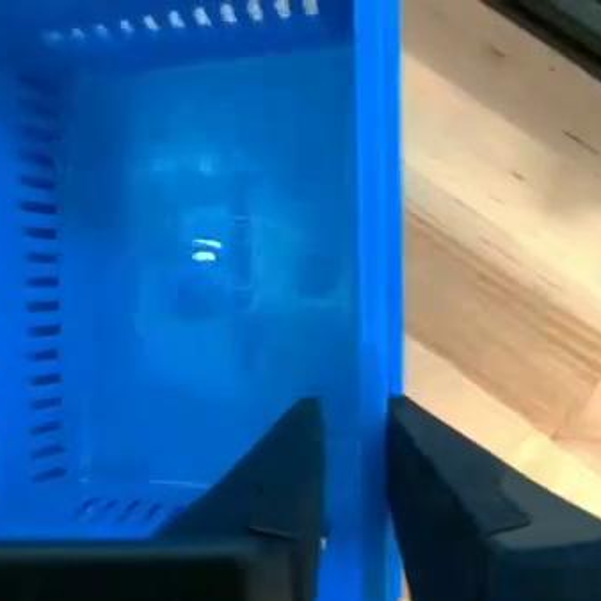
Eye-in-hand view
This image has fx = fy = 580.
**If this photo were mirrored left to right, would the part of the blue basket near x=132, y=150 end up on the left half?**
No.

**In normalised coordinates running from -1 at the right edge to +1 at the left edge, is the blue basket near x=132, y=150's horizontal coordinate negative or positive?**
Positive.

